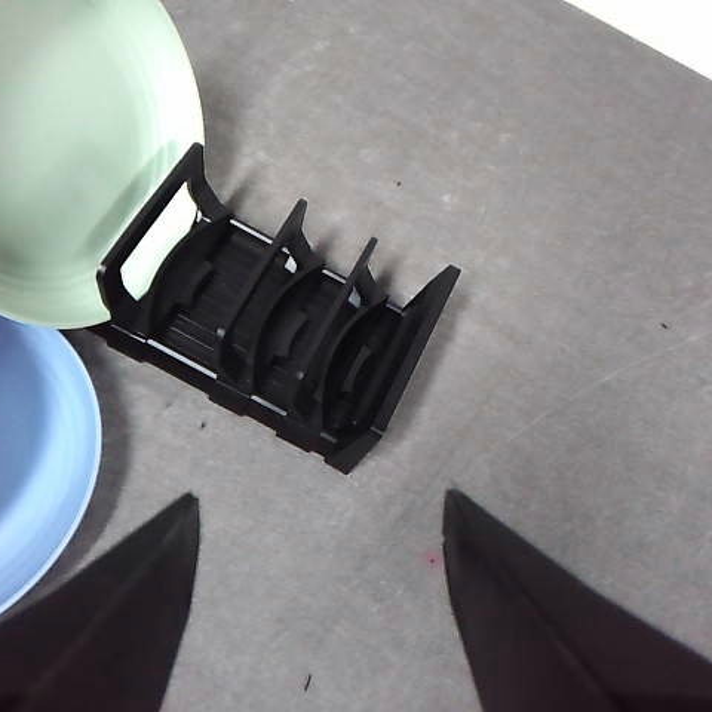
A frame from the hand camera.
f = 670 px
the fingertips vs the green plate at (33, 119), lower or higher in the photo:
lower
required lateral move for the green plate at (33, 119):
left
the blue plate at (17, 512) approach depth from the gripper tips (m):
0.202
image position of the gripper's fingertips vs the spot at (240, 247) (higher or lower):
lower
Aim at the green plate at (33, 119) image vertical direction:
up
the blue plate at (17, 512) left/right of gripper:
left
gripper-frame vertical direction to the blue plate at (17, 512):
down
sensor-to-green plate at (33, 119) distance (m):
0.362
